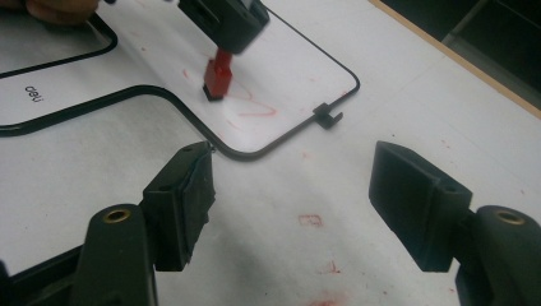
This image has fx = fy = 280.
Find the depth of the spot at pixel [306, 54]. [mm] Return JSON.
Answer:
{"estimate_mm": 256}
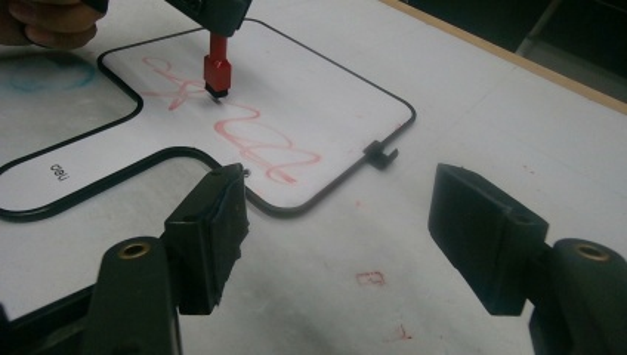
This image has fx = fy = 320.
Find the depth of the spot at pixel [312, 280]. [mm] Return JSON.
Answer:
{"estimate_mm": 150}
